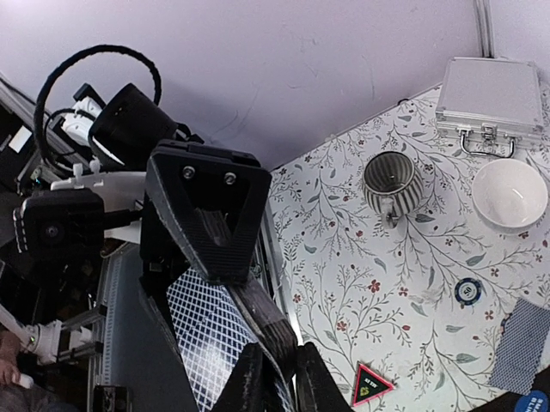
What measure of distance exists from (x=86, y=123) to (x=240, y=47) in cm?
33.4

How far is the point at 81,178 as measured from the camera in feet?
0.481

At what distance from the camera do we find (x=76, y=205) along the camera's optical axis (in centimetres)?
13.2

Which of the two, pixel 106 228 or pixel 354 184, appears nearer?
pixel 106 228

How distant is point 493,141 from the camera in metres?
0.417

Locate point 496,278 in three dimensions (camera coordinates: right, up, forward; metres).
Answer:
(0.306, -0.103, 0.320)

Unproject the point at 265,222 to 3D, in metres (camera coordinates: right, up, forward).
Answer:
(-0.022, -0.037, 0.596)

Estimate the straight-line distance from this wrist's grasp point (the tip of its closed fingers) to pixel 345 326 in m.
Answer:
0.345

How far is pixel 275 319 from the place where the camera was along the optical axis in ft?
0.290

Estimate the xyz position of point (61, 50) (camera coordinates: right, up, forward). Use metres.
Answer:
(-0.437, 0.314, 0.425)

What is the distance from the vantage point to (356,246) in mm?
467

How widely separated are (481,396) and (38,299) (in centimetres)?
327.7

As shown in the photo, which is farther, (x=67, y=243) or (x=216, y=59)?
(x=216, y=59)

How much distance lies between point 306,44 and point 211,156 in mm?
502

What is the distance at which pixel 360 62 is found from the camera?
0.583 m

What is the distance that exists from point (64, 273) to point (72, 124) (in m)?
2.726

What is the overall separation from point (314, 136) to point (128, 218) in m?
0.603

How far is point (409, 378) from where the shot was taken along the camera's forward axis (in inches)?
12.21

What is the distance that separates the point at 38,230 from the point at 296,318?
399mm

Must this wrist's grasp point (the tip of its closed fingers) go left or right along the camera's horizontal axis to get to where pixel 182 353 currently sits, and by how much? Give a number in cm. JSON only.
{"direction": "left", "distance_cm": 4.4}

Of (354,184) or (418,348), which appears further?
(354,184)

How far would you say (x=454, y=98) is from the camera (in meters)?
0.453

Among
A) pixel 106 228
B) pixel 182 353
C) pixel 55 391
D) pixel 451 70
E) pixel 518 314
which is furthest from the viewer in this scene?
pixel 55 391

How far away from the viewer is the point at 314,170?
0.614 meters

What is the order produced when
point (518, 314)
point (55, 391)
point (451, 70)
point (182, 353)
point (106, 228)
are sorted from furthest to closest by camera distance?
point (55, 391)
point (451, 70)
point (518, 314)
point (106, 228)
point (182, 353)

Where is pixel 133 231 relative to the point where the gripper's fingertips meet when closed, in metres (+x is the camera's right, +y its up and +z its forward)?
(-0.093, 0.035, 0.079)

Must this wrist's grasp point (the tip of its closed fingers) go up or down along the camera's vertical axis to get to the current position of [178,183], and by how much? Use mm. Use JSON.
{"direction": "up", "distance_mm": 62}
